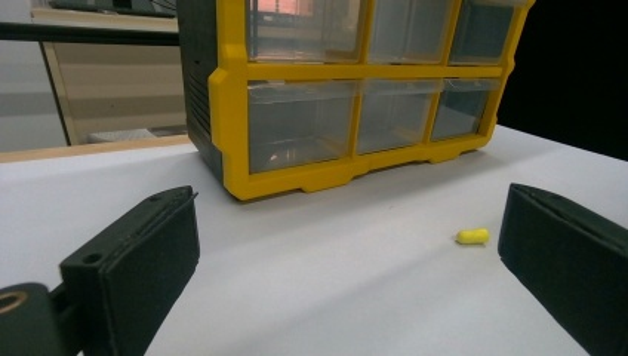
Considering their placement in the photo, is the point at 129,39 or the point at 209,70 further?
the point at 129,39

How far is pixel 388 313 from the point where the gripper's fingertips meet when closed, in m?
0.106

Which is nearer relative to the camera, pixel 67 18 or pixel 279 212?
pixel 279 212

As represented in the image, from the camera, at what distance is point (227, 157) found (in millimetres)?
251

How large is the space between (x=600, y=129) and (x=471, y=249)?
938 mm

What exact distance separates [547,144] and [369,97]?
398mm

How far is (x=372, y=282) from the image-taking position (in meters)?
0.205

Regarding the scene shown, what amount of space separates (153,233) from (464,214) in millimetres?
286

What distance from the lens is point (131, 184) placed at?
300 mm

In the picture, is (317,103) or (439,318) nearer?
(439,318)

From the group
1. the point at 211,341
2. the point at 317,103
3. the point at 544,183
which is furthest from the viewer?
the point at 544,183

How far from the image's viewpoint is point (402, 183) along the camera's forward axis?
347mm

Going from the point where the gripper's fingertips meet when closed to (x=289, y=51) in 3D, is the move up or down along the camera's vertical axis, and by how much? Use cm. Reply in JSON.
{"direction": "up", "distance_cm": 10.8}

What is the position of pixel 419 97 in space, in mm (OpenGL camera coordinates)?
(122, 91, -363)

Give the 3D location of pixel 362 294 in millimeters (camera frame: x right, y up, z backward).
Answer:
(30, -72, -196)

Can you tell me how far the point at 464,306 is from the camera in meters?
0.193

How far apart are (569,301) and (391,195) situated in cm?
25.1

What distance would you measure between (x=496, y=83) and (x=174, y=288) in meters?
0.459

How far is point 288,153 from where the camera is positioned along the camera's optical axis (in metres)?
0.296

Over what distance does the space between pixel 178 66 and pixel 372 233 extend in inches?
45.87

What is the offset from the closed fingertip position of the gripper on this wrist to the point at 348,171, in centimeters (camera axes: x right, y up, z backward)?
(2.6, 1.3, -21.4)

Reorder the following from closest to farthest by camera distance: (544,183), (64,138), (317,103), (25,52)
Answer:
(317,103) → (544,183) → (25,52) → (64,138)

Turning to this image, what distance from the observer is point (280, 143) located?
288mm

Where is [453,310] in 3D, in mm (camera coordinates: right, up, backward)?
(84, -79, -189)

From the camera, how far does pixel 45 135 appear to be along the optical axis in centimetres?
104.8

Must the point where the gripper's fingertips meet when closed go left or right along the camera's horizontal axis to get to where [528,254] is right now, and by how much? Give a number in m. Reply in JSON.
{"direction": "right", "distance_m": 0.045}

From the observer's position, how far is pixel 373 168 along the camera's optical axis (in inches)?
13.88
